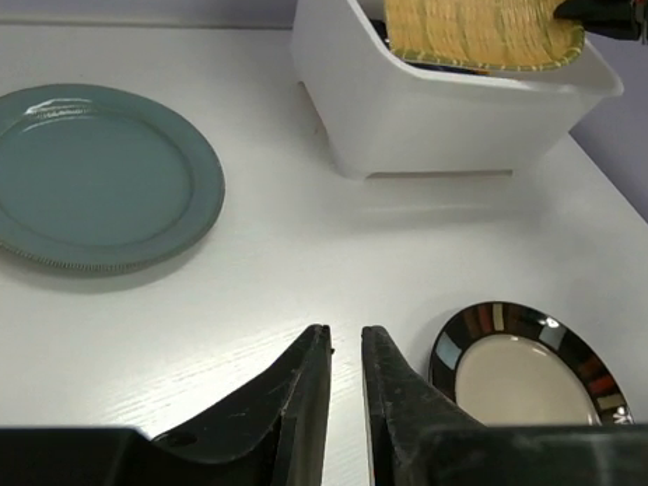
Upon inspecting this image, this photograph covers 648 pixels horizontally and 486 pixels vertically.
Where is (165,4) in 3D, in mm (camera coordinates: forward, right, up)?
(684, -188, 284)

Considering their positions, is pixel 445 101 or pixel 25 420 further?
pixel 445 101

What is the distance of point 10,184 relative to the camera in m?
0.47

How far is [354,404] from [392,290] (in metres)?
0.13

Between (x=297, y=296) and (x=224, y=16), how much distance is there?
0.42m

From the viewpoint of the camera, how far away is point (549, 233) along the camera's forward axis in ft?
2.23

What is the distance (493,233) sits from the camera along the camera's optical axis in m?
0.64

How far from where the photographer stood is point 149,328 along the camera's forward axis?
43.8 cm

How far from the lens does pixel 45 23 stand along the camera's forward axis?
61.4 cm

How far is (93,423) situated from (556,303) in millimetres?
483

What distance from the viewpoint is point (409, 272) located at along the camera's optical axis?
56.2cm

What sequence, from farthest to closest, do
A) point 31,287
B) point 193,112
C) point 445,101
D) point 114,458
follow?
point 193,112 > point 445,101 > point 31,287 > point 114,458

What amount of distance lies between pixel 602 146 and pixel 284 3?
522mm

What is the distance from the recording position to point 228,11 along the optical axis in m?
0.73

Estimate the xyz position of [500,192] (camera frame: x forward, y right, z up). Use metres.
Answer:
(0.697, 0.228, 0.065)

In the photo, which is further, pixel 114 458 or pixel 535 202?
pixel 535 202

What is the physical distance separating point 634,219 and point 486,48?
383mm

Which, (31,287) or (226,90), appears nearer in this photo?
(31,287)

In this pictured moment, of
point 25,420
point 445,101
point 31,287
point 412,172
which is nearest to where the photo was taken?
point 25,420

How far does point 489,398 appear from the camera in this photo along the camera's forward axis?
0.49 m

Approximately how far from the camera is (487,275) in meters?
0.60

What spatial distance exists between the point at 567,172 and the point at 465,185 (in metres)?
0.21

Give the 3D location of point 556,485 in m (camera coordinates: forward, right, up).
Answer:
(0.030, 0.013, -0.014)
